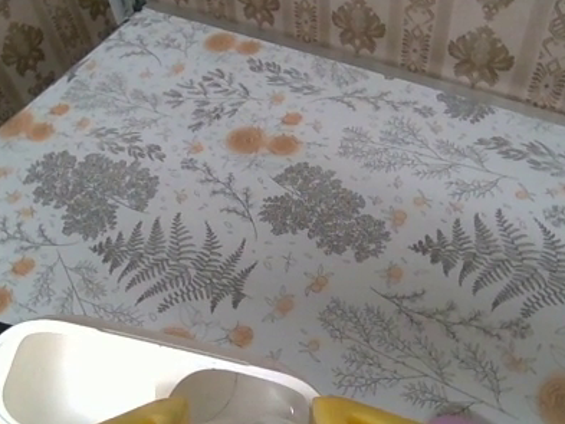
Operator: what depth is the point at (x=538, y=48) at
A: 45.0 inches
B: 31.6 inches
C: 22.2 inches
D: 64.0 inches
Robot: C
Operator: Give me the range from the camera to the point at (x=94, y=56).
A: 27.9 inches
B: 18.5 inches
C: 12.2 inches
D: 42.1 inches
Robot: A
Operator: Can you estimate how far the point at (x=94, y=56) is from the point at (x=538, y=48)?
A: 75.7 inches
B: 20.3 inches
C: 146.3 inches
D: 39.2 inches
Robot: B
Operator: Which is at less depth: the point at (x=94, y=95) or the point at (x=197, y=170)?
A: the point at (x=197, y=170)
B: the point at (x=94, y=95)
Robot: A
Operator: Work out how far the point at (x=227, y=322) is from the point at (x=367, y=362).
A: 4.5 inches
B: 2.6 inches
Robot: A
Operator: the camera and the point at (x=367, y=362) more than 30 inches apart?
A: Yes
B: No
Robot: B
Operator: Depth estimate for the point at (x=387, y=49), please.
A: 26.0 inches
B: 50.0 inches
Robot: A
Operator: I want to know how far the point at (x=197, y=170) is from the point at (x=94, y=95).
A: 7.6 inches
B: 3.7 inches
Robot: A
